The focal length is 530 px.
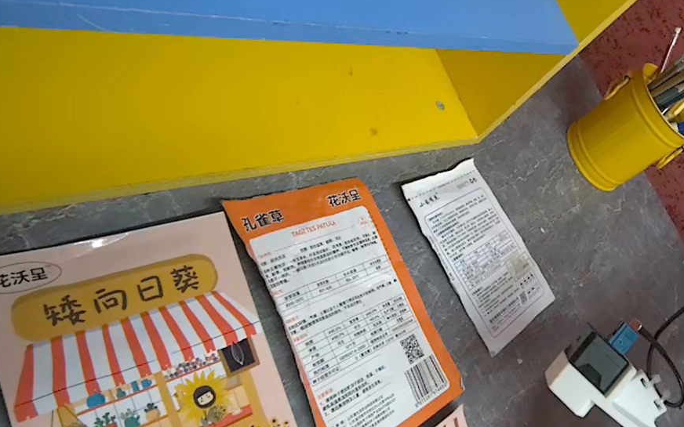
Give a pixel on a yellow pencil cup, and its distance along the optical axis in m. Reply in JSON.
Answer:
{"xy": [627, 135], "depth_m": 0.516}

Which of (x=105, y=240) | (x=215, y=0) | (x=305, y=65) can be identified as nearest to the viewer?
(x=215, y=0)

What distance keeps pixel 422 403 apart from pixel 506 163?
0.255 m

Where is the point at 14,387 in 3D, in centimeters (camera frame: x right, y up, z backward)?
(-13.5, -7.1, -27.8)

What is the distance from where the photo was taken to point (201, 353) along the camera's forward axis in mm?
317

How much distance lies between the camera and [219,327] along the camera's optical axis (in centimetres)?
32.6

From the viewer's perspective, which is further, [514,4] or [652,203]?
[652,203]

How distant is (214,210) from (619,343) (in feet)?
0.871

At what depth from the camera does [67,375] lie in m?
0.288

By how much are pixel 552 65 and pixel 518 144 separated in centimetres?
13.4

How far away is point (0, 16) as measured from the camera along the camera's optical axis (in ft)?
0.653

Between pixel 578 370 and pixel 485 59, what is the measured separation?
278 millimetres

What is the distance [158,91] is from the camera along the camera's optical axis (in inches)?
14.33

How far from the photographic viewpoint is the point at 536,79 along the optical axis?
16.79 inches

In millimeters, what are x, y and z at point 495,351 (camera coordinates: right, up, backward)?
(122, -103, -404)

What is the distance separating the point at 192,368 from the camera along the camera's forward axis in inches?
12.34

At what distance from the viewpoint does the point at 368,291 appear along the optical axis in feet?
1.237

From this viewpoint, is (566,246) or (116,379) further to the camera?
(566,246)
